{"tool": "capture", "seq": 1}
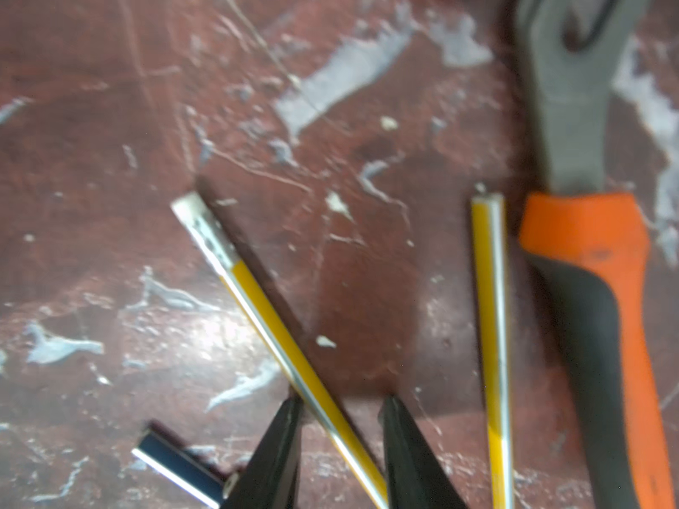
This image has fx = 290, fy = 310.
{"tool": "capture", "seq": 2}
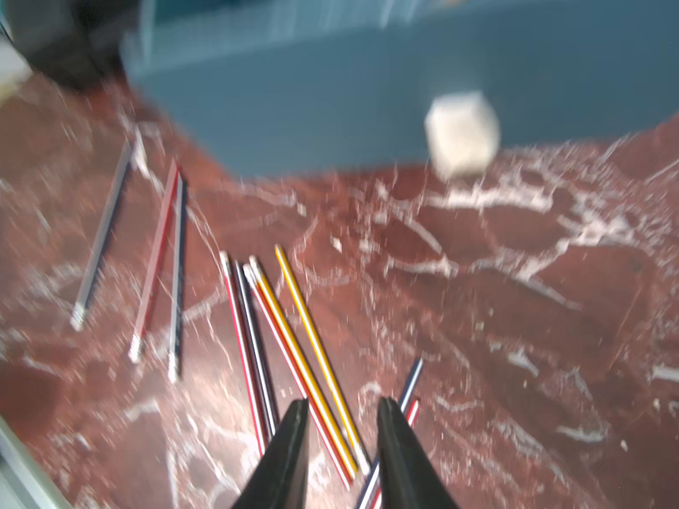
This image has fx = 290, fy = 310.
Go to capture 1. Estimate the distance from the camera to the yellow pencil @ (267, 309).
about 0.084 meters
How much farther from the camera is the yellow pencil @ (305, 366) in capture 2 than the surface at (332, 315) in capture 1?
0.162 meters
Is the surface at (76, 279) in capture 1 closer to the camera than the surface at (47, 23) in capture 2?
yes
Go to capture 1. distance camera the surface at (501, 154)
about 0.070 meters
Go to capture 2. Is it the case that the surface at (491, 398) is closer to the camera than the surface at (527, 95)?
no
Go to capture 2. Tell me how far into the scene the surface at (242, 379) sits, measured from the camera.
about 0.254 meters
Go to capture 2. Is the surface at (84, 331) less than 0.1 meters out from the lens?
no
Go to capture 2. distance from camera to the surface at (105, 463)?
about 0.248 meters
